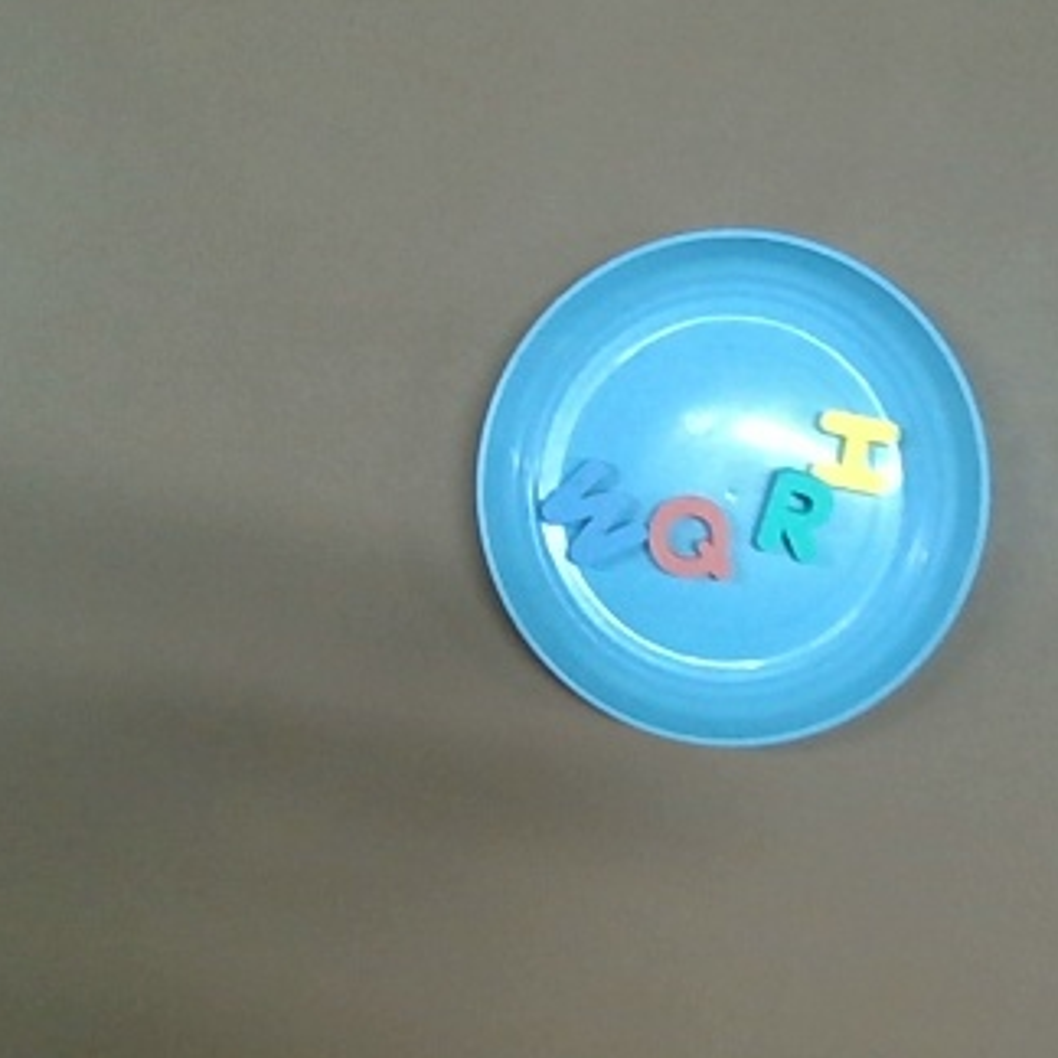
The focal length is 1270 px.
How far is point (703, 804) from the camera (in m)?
0.525
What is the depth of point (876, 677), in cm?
50.0
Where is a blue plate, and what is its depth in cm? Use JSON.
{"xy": [736, 448], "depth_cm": 50.5}
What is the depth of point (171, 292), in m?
0.489
